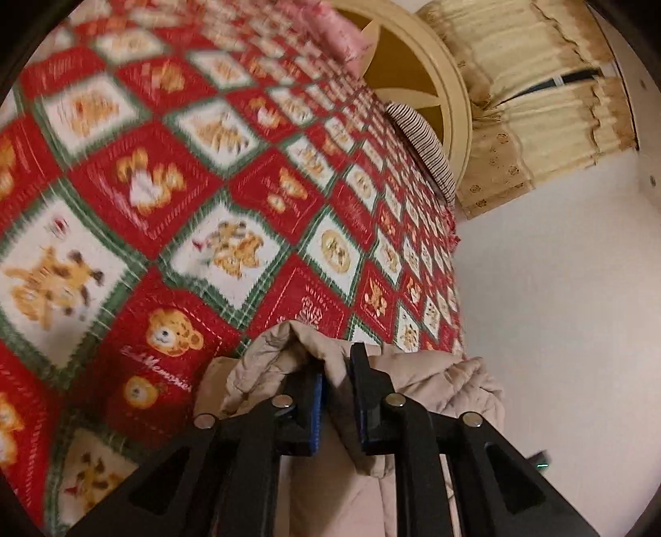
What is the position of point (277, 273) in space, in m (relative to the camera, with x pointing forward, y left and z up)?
(0.212, 0.046, 0.008)

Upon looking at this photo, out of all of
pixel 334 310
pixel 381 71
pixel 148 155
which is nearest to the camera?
pixel 148 155

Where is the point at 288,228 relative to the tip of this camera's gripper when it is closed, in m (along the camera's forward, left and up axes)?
(0.112, 0.042, 0.087)

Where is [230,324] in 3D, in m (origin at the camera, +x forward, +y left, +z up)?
(0.160, 0.068, -0.028)

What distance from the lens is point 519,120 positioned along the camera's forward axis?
3.349 feet

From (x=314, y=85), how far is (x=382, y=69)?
0.990m

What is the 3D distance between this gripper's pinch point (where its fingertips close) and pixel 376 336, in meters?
0.189

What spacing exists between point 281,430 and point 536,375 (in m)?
1.613

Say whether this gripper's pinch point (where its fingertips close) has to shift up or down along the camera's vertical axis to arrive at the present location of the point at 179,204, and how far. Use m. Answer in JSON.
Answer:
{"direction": "up", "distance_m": 0.090}

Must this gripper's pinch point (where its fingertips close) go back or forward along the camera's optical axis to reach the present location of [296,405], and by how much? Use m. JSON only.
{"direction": "back", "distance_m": 0.051}

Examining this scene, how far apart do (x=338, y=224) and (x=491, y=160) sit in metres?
1.576

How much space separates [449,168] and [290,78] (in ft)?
3.409

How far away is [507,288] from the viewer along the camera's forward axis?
1.522 m

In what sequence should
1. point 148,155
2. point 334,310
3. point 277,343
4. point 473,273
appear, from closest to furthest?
1. point 277,343
2. point 148,155
3. point 334,310
4. point 473,273

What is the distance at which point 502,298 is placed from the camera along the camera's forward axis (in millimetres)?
1515

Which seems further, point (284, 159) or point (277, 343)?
point (284, 159)

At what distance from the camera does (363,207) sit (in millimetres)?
401

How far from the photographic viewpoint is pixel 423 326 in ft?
1.476

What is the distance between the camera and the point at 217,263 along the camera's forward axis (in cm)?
16.7

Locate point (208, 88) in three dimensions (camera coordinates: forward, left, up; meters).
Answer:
(0.198, 0.139, 0.217)

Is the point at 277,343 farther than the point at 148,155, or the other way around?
the point at 148,155

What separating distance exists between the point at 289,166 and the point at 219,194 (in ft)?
0.390

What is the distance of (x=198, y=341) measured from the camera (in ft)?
0.447

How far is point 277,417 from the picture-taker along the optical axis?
71 millimetres

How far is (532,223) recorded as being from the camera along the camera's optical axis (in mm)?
1482

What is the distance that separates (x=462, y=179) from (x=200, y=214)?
1.719 meters

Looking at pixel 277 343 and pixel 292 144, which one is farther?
pixel 292 144
